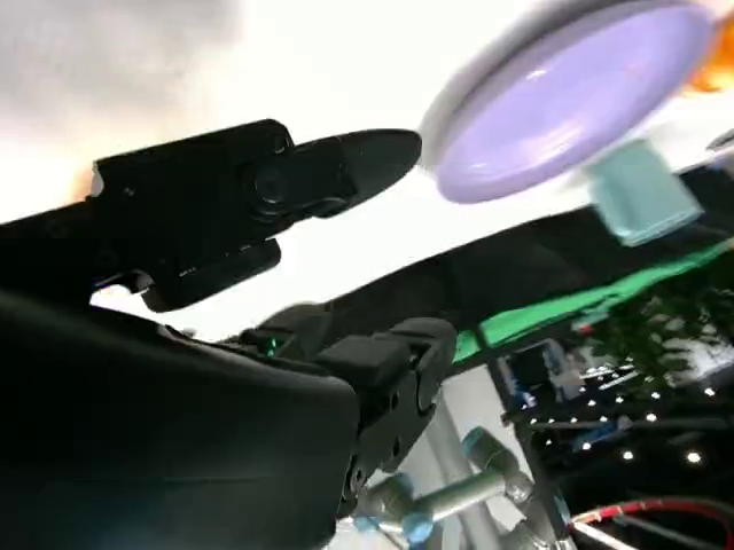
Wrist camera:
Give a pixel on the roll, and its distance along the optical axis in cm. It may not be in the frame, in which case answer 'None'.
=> None
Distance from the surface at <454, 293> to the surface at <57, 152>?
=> 81.1 cm.
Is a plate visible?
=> Yes.
